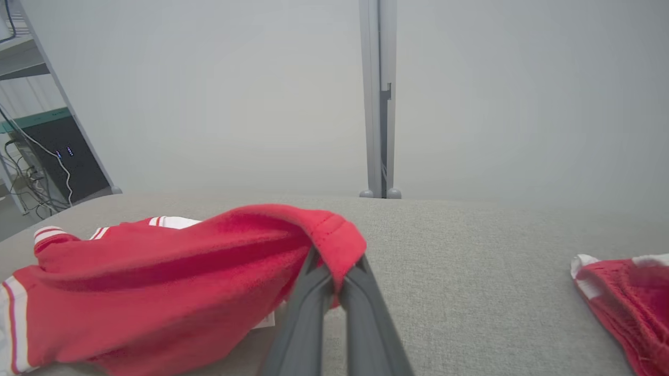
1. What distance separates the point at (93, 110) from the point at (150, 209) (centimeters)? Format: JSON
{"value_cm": 66.9}
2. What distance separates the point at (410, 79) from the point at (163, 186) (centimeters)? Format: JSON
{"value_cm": 87.1}
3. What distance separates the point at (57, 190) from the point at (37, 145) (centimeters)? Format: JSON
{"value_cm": 26.6}
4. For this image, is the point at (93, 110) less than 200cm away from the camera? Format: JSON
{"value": true}
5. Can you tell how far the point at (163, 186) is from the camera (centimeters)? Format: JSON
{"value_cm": 92.2}
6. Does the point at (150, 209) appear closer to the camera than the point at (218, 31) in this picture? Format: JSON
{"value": true}
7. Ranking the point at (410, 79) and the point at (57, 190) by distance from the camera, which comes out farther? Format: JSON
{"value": "point at (57, 190)"}
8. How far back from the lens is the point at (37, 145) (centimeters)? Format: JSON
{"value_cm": 136.8}
